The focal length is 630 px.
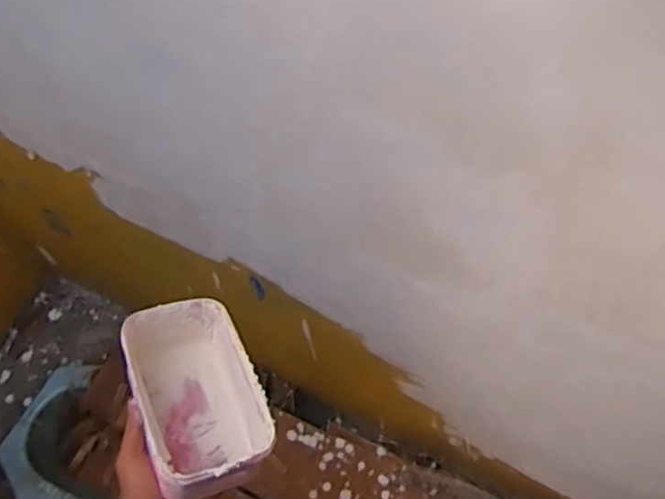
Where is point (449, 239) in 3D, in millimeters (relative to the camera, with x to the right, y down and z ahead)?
(135, -12, 720)

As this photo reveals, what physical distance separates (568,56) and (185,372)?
501 mm

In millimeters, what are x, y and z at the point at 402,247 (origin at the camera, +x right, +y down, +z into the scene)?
(87, -3, 783)

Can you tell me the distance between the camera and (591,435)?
3.423 ft

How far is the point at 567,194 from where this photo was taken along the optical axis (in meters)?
0.550

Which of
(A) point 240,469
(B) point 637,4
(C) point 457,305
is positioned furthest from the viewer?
(C) point 457,305

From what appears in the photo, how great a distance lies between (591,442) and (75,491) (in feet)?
3.835

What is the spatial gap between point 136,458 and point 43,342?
3.604ft

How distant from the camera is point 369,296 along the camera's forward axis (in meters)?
0.926

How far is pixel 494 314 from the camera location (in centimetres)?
78.7

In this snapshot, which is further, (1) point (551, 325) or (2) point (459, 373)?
(2) point (459, 373)

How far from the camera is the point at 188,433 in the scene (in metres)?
0.644

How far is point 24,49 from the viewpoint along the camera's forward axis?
78.5 cm

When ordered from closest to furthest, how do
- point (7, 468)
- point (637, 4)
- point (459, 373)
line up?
point (637, 4) < point (459, 373) < point (7, 468)

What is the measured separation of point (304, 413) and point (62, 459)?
58.4 centimetres

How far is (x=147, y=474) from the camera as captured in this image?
0.602 m

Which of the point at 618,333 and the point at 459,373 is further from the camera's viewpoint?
the point at 459,373

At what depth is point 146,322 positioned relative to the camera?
0.656m

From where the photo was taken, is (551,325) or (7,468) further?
(7,468)

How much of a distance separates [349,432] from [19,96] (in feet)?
3.400

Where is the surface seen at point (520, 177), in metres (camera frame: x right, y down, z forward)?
(0.170, -0.066, 0.564)

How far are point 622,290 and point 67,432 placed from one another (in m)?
1.366

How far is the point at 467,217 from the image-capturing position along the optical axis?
2.196ft
